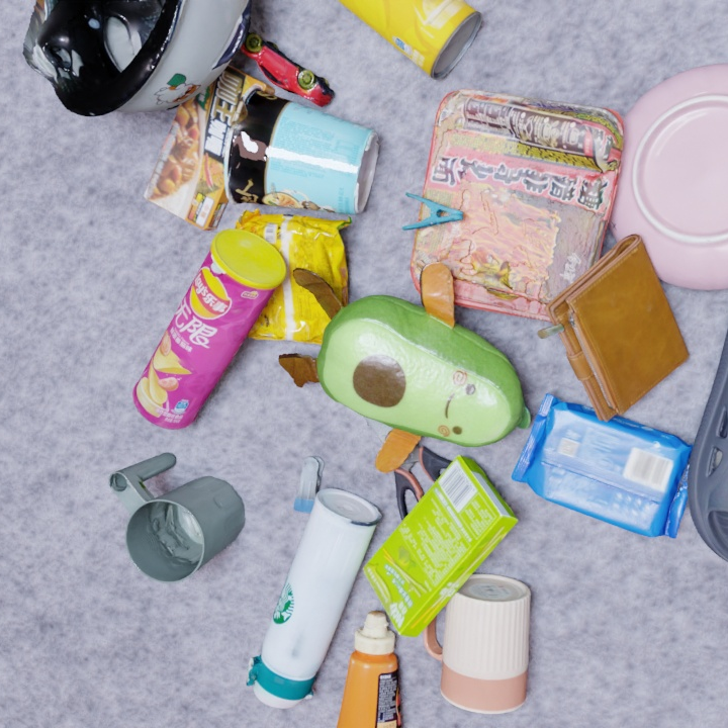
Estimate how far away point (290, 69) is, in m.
0.853
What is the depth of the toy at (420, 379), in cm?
83.6
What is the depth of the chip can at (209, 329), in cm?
87.6
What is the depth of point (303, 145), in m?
0.794
